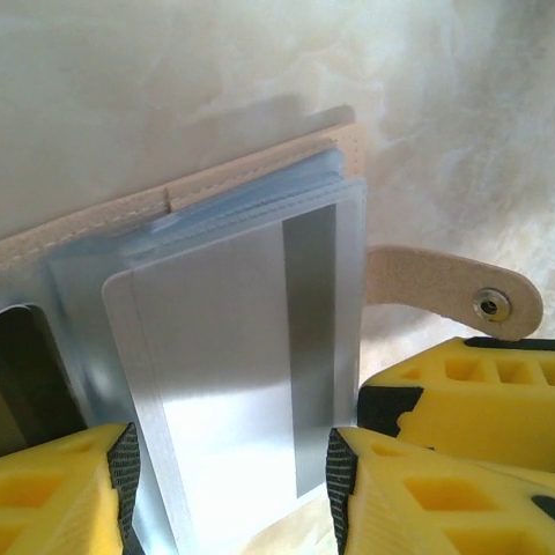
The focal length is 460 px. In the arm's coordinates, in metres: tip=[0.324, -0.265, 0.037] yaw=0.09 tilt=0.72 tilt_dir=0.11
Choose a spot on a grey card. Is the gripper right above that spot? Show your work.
Grey card: at (227, 348)
Where the gripper would land: (215, 432)
Error right in the image ≈ 0.003 m
Error up in the image ≈ 0.020 m
Image right, in the arm's axes = (cos(yaw), sin(yaw)) = (cos(0.09), sin(0.09)) = (0.996, 0.090)
Image up, in the arm's axes = (-sin(yaw), cos(yaw)) = (-0.090, 0.996)
Move = error right × image right + error up × image up = 0.003 × (0.996, 0.090) + 0.020 × (-0.090, 0.996) = (0.001, 0.020) m
New position = tip + move = (0.324, -0.265) + (0.001, 0.020) = (0.325, -0.245) m
Length of the move = √(0.001² + 0.020²) = 0.02002 m
Lined up (within 0.02 m)? 0.02002 ≥ 0.02, so no
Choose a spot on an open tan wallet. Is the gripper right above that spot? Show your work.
Open tan wallet: at (42, 237)
Where the gripper would land: (215, 432)
Error right in the image ≈ -0.023 m
Error up in the image ≈ 0.045 m
Image right, in the arm's axes = (cos(yaw), sin(yaw)) = (cos(0.09), sin(0.09)) = (0.996, 0.090)
Image up, in the arm's axes = (-sin(yaw), cos(yaw)) = (-0.090, 0.996)
Move = error right × image right + error up × image up = -0.023 × (0.996, 0.090) + 0.045 × (-0.090, 0.996) = (-0.027, 0.043) m
New position = tip + move = (0.324, -0.265) + (-0.027, 0.043) = (0.297, -0.222) m
Length of the move = √((-0.027)² + 0.043²) = 0.051 m
Lined up (within 0.02 m)? 0.051 ≥ 0.02, so no
